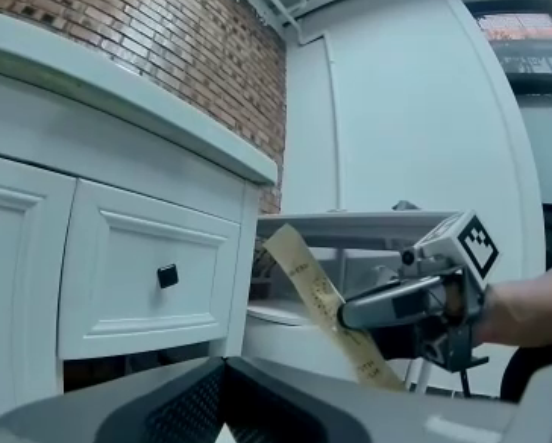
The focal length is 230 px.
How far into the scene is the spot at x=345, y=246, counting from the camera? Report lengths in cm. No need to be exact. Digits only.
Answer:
96
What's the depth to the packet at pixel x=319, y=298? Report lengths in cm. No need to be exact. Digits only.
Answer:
22
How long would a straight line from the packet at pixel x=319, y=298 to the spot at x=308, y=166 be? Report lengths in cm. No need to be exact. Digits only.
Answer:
124
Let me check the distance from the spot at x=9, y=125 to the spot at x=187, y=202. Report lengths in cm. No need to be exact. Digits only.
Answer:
25
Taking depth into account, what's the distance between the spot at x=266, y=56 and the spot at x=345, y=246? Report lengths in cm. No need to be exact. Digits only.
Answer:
130
